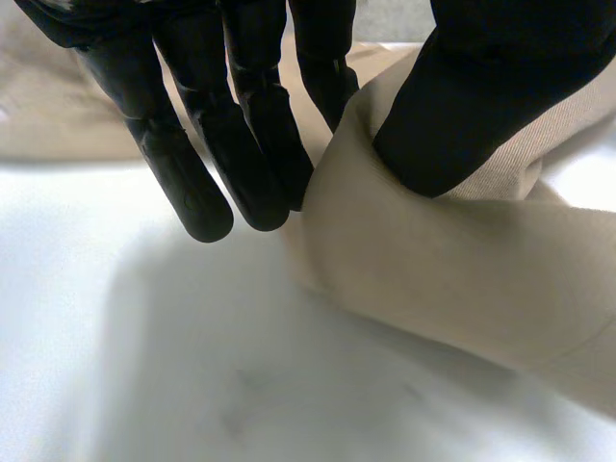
When the point at (193, 395) and the point at (384, 22) are compared by camera distance, the farther is the point at (384, 22).
The Euclidean distance from the point at (384, 22) to the point at (193, 395) measures seven hundred seven millimetres.
